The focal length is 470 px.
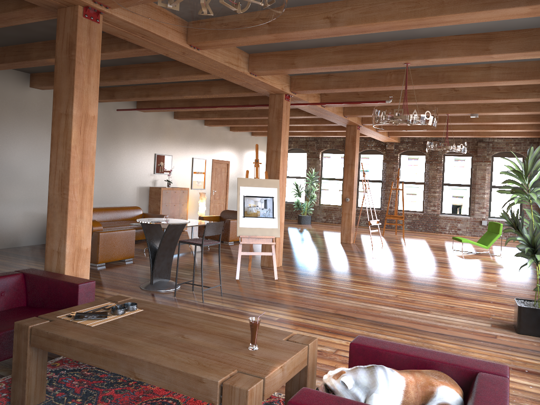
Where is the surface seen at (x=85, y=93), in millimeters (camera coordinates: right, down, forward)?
(-1753, -835, 4442)

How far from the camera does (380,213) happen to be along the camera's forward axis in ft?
54.6

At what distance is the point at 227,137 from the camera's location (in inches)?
612

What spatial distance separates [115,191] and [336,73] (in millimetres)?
6294

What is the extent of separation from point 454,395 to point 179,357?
4.70ft

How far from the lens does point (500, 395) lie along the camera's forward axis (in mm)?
2189

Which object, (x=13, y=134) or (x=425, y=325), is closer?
(x=425, y=325)

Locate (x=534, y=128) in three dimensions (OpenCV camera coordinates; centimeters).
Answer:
(656, -129, 1157)

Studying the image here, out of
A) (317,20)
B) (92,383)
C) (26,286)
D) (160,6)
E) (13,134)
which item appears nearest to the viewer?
(160,6)

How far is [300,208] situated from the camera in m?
18.1

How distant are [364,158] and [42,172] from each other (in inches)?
440

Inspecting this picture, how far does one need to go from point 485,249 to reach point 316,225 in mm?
5910

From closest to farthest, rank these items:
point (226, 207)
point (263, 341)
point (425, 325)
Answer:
point (263, 341), point (425, 325), point (226, 207)

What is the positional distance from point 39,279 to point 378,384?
318 centimetres

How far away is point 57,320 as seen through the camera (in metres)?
3.09

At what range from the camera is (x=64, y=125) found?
4.38 m

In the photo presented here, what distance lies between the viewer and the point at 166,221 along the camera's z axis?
6.37 m

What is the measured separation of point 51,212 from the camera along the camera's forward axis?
4.43 meters

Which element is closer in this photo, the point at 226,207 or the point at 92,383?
the point at 92,383

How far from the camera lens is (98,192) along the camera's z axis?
1082 centimetres

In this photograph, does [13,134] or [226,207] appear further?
[226,207]

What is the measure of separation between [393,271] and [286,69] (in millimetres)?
4251

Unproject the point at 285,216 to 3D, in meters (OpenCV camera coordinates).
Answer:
(0.61, 1.40, 18.37)
